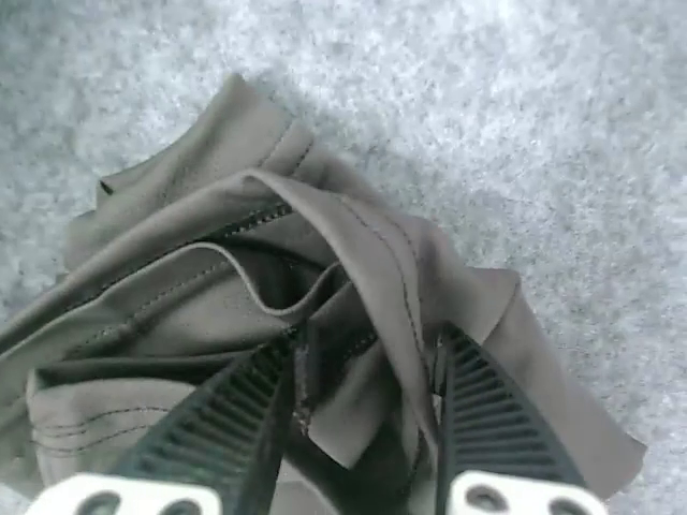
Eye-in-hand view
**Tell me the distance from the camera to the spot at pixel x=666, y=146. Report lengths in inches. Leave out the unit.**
5.7

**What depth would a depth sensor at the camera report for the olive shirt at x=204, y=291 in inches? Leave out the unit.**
5.5

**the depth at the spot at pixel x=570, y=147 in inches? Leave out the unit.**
5.7

